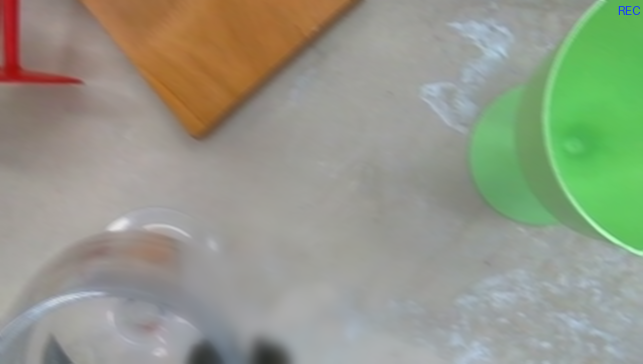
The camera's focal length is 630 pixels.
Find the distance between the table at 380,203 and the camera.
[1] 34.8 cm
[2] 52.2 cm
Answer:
[1]
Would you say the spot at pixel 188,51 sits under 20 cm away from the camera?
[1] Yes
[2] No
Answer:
[2]
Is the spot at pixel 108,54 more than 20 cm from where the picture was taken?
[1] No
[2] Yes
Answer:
[2]
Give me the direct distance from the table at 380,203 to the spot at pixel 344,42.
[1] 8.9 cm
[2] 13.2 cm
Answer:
[1]
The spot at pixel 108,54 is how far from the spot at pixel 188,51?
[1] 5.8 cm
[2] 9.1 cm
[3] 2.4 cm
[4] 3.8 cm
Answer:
[1]
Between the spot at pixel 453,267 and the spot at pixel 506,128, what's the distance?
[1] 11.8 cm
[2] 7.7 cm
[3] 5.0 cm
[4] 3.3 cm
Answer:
[2]
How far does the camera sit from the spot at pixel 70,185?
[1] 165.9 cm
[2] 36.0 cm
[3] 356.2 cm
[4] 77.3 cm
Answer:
[2]
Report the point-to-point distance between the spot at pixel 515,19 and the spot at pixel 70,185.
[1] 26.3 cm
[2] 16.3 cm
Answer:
[1]
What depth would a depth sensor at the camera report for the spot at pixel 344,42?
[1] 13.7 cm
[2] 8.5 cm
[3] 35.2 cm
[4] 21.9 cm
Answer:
[3]
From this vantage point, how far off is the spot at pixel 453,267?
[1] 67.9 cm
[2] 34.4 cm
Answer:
[2]
